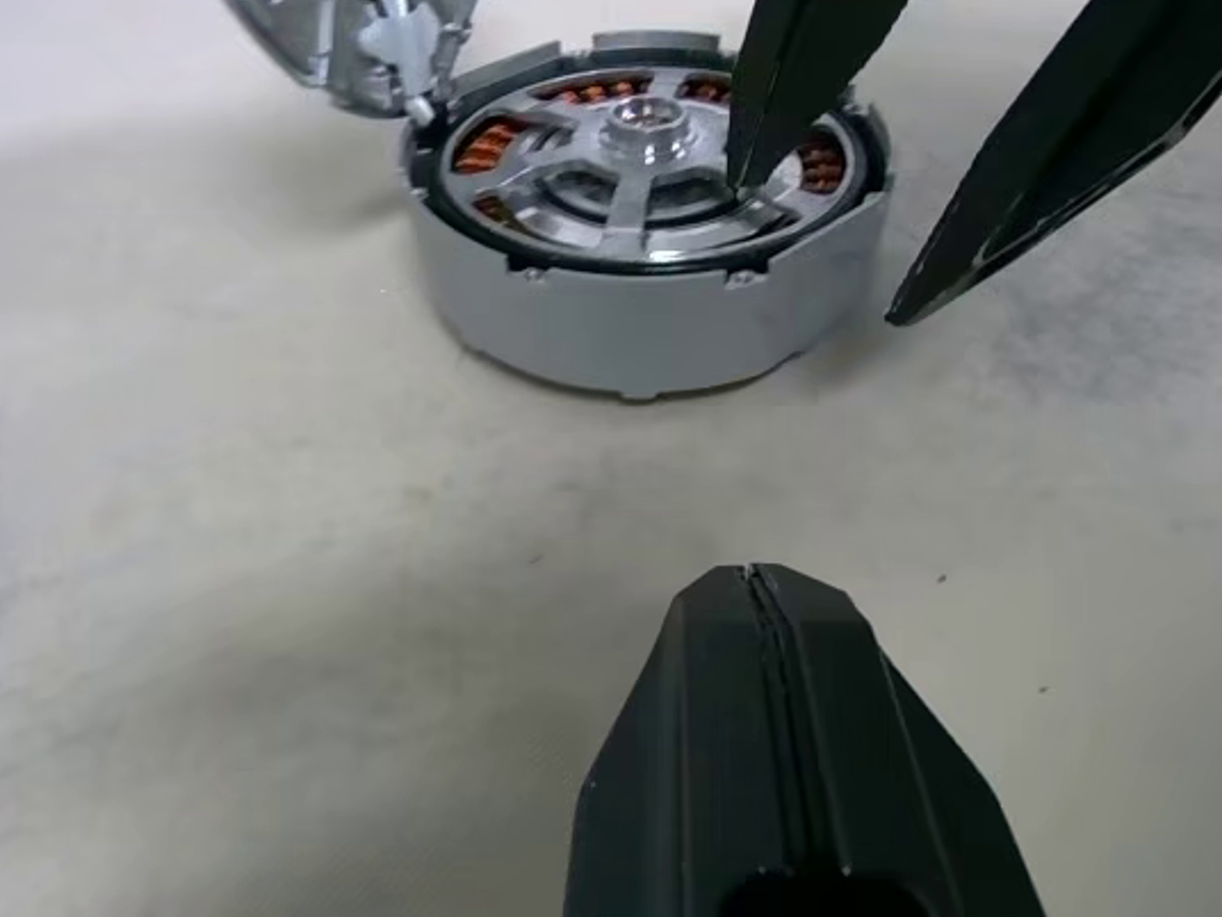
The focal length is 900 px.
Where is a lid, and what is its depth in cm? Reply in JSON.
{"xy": [361, 35], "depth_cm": 16.2}
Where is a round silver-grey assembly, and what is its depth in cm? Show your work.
Pixel: (593, 254)
Endpoints: (422, 253), (885, 171)
Apparent span = sqrt((885 - 422)^2 + (253 - 171)^2) = 470 px
Real span: about 8.7 cm
Depth = focal length * real span / apparent span = 900 * 8.7 / 470 = 16.7 cm
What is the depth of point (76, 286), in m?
0.19
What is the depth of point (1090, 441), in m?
0.15
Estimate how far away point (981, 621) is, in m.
0.13
